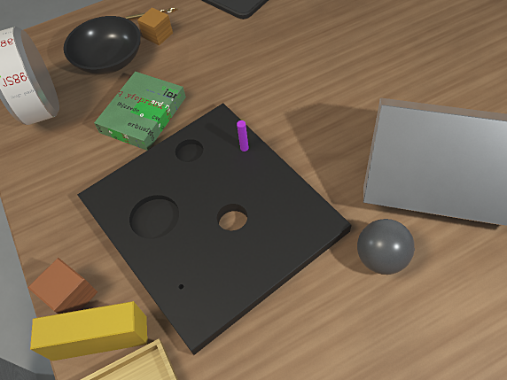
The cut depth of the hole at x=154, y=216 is 0.7 cm.
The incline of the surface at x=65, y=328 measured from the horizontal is 0 deg.
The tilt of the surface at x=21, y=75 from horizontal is 50 deg.
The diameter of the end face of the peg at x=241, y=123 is 0.7 cm.
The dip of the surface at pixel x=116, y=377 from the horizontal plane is 0 deg.
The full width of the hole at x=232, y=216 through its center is 2.6 cm.
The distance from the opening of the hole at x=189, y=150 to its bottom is 0.7 cm.
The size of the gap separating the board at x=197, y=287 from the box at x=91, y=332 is 1.1 cm.
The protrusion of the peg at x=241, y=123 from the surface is 3.3 cm.
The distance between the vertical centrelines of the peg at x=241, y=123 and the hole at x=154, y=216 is 10.2 cm.
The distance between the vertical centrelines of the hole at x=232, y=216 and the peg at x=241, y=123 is 7.2 cm.
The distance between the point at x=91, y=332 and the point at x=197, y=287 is 8.2 cm.
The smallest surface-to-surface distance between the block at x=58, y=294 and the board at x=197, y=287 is 3.1 cm.
